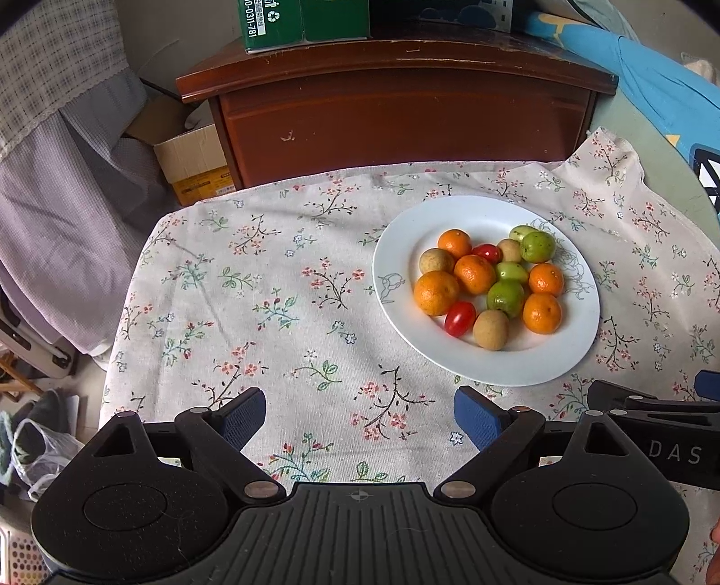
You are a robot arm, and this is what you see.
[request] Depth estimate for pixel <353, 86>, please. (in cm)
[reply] 27.1 cm
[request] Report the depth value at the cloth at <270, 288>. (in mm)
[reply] 284 mm
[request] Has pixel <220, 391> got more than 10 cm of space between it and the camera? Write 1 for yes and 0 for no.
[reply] 1
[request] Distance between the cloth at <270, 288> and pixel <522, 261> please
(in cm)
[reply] 21.8 cm
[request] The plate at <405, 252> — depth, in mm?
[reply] 285 mm
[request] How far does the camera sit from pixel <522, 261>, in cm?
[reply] 26.1 cm
